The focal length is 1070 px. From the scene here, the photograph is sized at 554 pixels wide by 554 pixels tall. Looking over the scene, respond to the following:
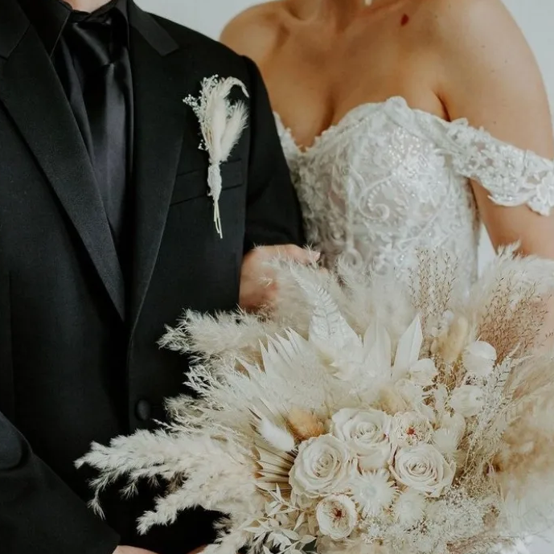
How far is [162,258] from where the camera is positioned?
141cm

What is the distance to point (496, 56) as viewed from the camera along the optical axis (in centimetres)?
152

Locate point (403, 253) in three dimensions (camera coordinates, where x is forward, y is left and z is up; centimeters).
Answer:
(153, -18, 3)

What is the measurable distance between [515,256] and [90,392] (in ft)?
2.03

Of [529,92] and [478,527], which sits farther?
[529,92]

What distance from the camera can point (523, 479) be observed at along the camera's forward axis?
4.24ft

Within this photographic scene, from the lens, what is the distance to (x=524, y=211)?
1525mm

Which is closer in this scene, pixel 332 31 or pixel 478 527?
pixel 478 527

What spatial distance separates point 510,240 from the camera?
1531 millimetres

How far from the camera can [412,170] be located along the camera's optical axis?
1.53 metres

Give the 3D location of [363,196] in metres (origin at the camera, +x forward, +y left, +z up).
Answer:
(1.54, -0.12, 0.12)

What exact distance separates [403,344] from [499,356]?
0.13 meters

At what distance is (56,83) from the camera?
1.36 m

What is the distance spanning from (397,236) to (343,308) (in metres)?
0.18

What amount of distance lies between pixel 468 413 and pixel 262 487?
270 mm

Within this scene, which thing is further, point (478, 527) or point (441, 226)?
point (441, 226)

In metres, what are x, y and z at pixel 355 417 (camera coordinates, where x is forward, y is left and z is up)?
(1.31, -0.10, -0.17)

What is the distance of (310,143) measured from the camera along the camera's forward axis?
62.6 inches

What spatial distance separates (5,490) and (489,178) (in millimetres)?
776

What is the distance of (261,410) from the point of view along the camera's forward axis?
1.32 meters

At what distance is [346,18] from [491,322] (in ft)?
1.67
